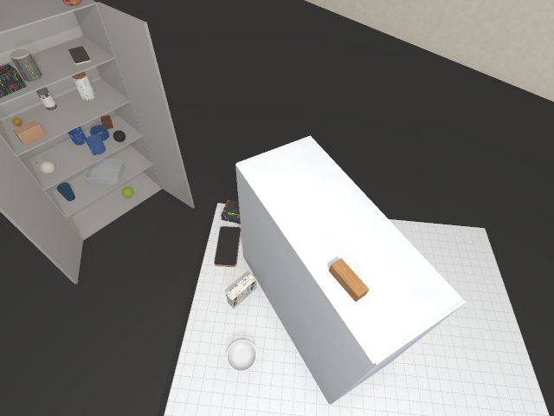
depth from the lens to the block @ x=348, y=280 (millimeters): 562
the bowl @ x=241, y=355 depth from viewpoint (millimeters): 896
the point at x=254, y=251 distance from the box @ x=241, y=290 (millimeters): 121
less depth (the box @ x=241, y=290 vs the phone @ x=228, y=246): box
